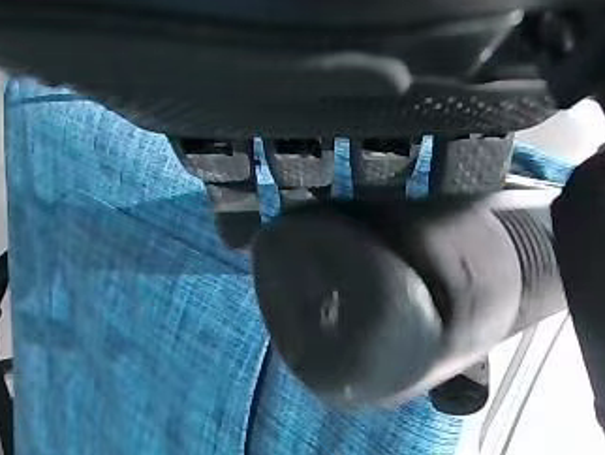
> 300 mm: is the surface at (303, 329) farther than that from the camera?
no
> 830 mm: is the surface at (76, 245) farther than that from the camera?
no
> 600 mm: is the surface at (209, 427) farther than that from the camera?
no
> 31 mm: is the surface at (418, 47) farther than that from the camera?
yes
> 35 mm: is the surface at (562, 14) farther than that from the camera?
yes
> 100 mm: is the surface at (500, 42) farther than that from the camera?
no
